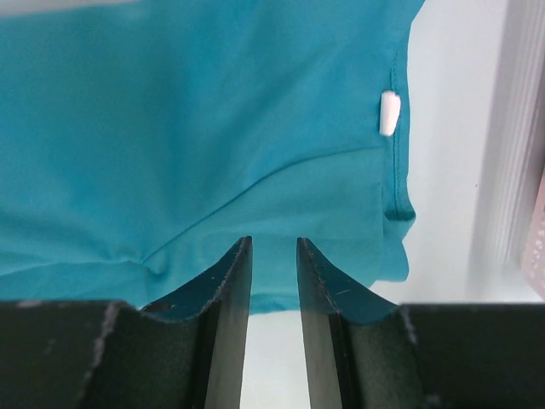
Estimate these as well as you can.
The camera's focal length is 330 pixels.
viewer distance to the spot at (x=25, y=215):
18.4cm
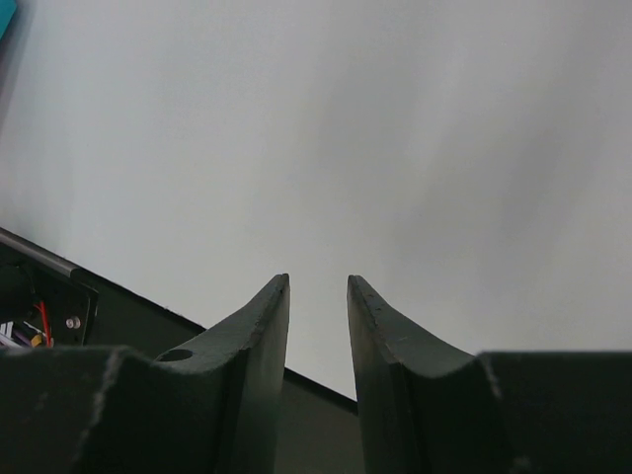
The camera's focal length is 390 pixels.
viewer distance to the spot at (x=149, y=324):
38.0cm
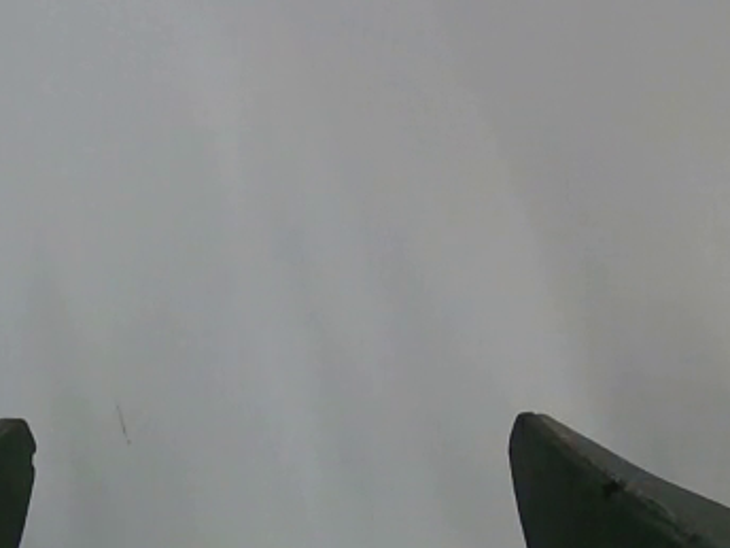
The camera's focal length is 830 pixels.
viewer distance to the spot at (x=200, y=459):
44.2cm
